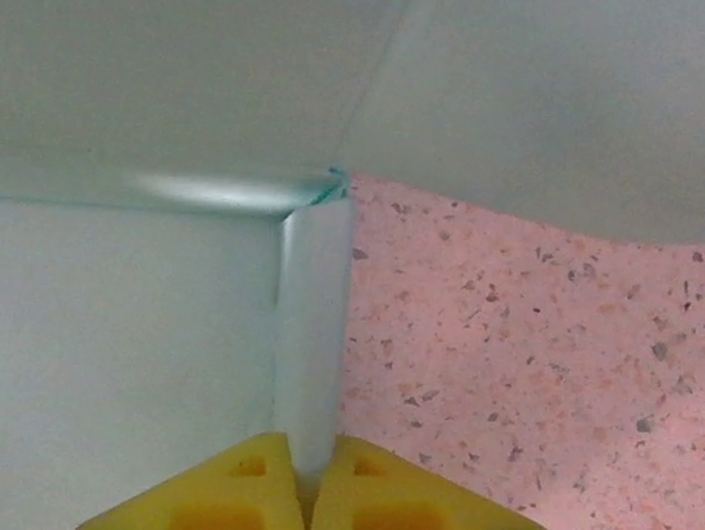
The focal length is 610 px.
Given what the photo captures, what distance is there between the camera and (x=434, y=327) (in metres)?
0.130

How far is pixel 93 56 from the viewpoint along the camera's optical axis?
0.110 m

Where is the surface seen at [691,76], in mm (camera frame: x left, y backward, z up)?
(-70, -130, 39)

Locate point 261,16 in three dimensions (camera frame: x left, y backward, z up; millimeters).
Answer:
(18, -114, 48)

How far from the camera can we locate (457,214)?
0.423 feet

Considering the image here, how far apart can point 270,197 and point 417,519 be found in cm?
6.2

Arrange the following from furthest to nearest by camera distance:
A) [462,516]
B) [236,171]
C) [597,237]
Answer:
[597,237] > [236,171] > [462,516]

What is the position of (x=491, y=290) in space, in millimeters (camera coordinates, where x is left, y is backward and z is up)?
(-29, -132, -5)

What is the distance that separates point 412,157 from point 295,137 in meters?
0.024

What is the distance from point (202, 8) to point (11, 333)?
0.238ft

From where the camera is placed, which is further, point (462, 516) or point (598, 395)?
point (598, 395)

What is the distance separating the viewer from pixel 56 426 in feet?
0.375

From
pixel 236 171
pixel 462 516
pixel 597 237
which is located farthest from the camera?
pixel 597 237

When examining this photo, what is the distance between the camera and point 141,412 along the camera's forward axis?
11.6cm

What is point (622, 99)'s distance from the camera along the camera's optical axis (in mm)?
128

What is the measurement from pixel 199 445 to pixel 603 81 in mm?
110

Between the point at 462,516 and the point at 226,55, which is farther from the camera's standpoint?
the point at 226,55

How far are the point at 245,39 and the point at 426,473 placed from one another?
0.275 ft

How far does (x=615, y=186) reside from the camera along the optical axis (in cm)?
13.0

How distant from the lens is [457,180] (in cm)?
12.6

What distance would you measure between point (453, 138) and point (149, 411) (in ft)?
0.265

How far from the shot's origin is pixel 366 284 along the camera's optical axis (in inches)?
4.95
